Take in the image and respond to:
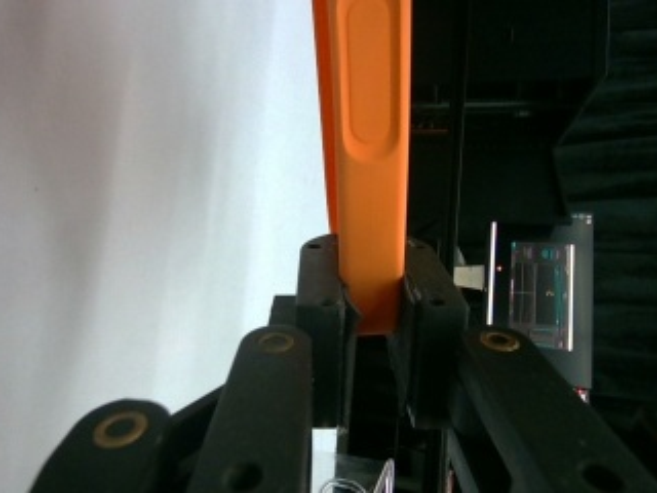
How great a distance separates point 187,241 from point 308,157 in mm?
157

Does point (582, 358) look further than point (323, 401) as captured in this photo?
Yes

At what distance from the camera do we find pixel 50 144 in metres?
0.116

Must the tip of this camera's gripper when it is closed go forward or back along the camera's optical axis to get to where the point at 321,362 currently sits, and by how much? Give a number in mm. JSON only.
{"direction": "back", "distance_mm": 35}

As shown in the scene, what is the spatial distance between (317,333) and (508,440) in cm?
3.4

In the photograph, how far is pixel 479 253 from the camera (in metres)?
1.648

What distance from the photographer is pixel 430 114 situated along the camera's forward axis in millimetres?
1956

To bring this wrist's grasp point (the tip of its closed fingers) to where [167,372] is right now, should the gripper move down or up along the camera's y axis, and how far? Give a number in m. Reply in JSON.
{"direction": "down", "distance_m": 0.042}

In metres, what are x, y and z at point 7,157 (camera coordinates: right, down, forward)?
(-0.077, -0.021, 0.105)

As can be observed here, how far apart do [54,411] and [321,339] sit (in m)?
0.091

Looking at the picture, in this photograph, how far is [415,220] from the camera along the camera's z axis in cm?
187.0

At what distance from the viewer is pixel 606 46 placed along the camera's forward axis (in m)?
1.395

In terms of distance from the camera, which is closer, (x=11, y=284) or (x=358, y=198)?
(x=358, y=198)

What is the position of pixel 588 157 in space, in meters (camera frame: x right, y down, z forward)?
(1.171, -0.404, 2.009)

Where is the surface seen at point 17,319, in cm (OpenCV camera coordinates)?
(-7.7, 1.8, 10.9)

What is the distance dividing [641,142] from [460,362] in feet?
7.855

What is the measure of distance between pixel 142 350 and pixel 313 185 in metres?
0.199

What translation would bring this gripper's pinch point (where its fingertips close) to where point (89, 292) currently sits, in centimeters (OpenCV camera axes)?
(-7.9, 0.7, 1.9)

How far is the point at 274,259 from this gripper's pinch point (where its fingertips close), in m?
0.160

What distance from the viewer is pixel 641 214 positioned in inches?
77.90

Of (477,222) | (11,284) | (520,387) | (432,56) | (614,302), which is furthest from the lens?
(614,302)

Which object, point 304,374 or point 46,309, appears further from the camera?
point 46,309

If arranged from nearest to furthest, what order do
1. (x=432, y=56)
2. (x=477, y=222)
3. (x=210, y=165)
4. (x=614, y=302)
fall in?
1. (x=210, y=165)
2. (x=432, y=56)
3. (x=477, y=222)
4. (x=614, y=302)

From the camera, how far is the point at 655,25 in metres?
1.970

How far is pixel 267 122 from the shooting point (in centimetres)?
24.9

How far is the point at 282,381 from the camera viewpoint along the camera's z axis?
6.2 cm

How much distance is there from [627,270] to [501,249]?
0.801 m
